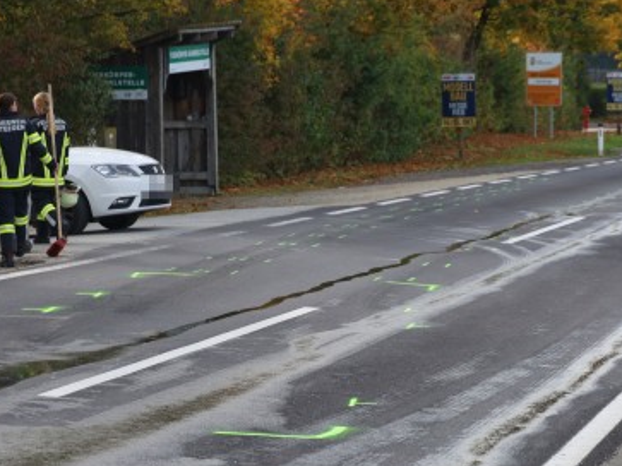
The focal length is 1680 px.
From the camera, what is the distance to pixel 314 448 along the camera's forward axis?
8302 mm

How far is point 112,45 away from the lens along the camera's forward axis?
28.8m

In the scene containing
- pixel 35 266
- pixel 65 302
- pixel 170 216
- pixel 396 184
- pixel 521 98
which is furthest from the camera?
pixel 521 98

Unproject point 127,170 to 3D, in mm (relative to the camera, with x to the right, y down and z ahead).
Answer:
(-2414, -823, 22063)

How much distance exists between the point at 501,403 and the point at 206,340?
9.64ft

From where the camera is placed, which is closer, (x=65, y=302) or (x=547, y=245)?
(x=65, y=302)

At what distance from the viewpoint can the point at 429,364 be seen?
11039 millimetres

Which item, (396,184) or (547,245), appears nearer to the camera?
(547,245)

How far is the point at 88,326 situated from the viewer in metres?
12.6

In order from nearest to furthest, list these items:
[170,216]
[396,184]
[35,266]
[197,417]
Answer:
1. [197,417]
2. [35,266]
3. [170,216]
4. [396,184]

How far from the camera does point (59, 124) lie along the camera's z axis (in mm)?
19145

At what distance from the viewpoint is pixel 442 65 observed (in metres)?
47.6

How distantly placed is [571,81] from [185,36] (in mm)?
39566

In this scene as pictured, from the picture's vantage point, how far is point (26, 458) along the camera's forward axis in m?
7.96

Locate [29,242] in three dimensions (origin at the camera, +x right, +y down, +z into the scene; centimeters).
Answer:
(-307, 10, 1828)

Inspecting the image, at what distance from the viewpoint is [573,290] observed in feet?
50.1

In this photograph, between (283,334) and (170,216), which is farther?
(170,216)

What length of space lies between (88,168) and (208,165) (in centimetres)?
1043

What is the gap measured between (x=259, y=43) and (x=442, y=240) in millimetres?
14491

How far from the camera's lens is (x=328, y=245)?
19321 mm

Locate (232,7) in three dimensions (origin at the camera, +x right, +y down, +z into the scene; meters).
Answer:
(-1.57, -4.47, 33.40)

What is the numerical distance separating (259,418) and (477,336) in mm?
3571

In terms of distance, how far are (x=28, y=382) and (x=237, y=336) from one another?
2.33 m
